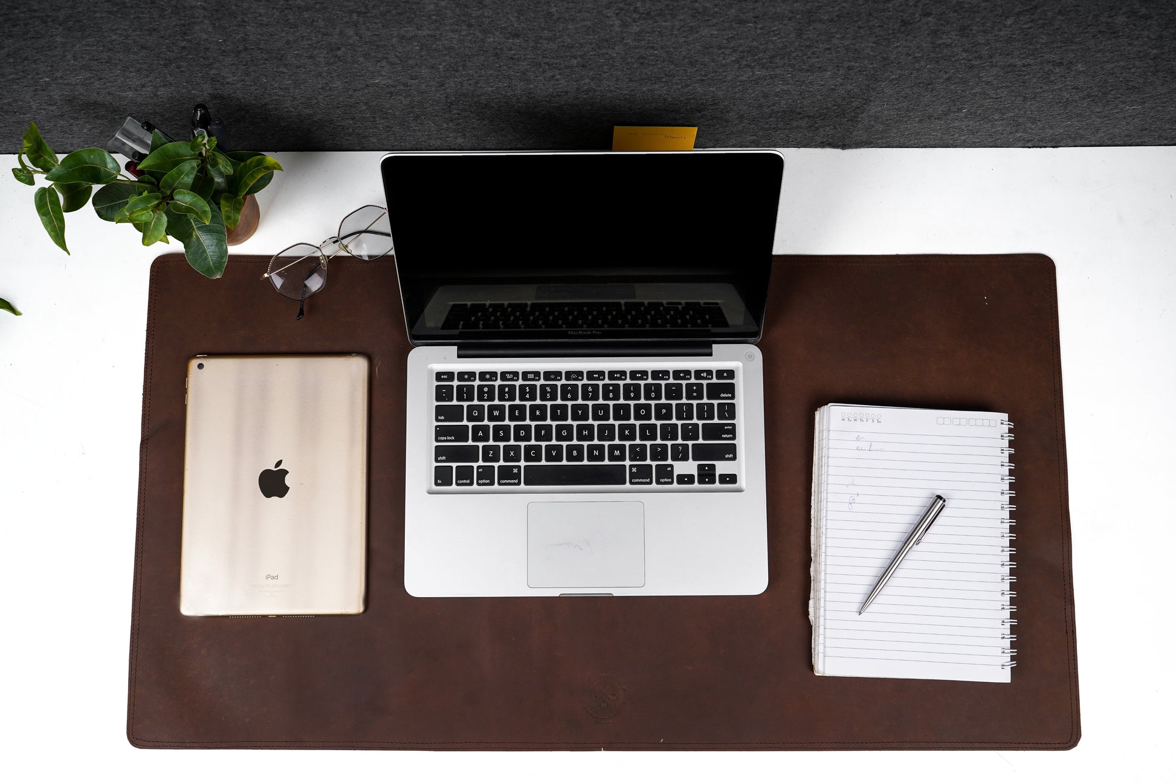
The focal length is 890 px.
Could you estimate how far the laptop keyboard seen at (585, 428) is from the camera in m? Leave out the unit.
0.800
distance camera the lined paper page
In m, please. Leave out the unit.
0.788
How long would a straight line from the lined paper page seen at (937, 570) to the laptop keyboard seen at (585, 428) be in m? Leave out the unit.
0.336
